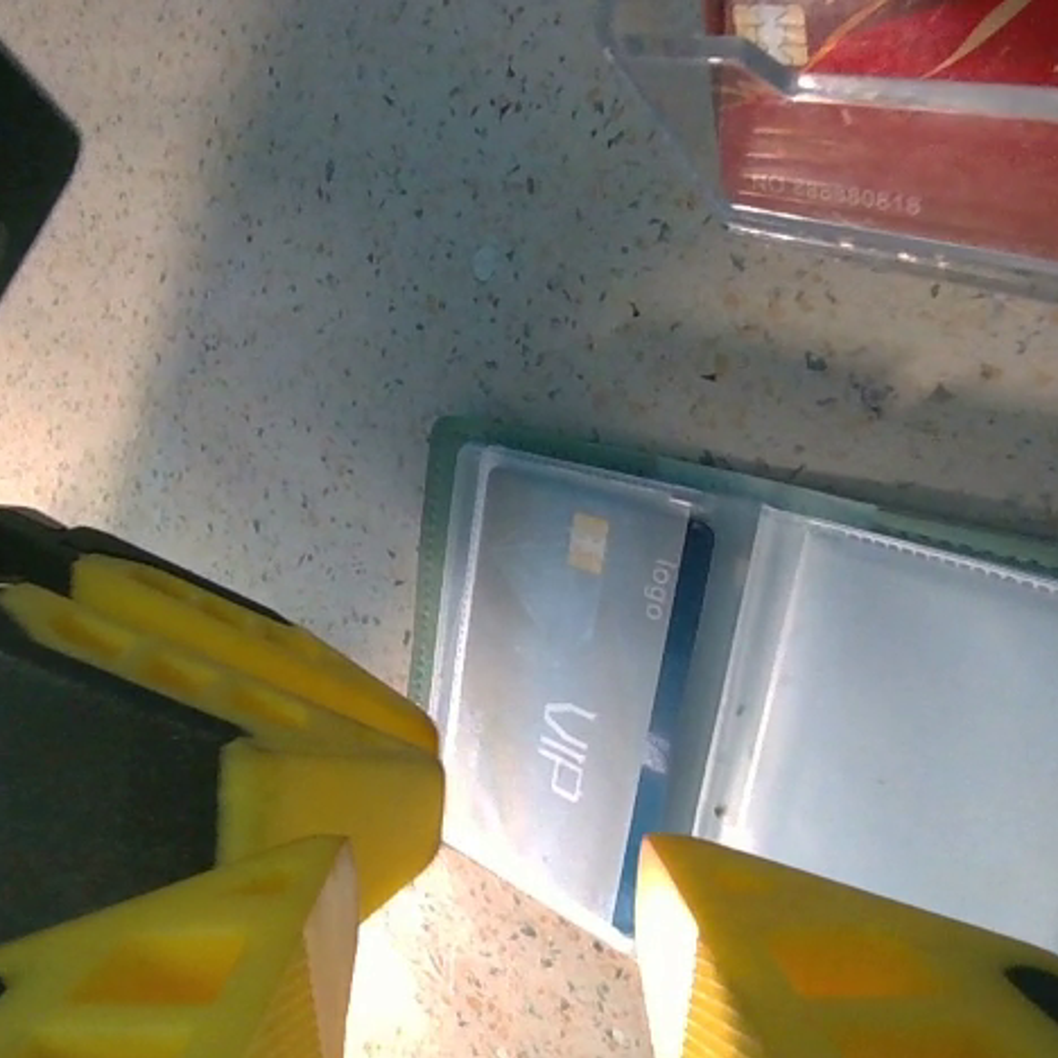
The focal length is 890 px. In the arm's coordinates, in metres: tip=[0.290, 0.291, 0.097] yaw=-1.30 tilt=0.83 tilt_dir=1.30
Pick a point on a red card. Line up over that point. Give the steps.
Red card: at (975, 136)
Going straight down, the gripper lands at: (806, 729)
Error right in the picture ≈ 0.030 m
Error up in the picture ≈ 0.083 m
Picture right, in the arm's axes = (cos(yaw), sin(yaw)) = (cos(-1.30), sin(-1.30)) = (0.267, -0.964)
Picture up, in the arm's axes = (-sin(yaw), cos(yaw)) = (0.964, 0.267)
Move = error right × picture right + error up × picture up = 0.030 × (0.267, -0.964) + 0.083 × (0.964, 0.267) = (0.088, -0.007) m
New position = tip + move = (0.290, 0.291) + (0.088, -0.007) = (0.378, 0.284) m
Length of the move = √(0.088² + (-0.007)²) = 0.088 m
Lined up to begin with (within 0.02 m)? 0.088 ≥ 0.02, so no
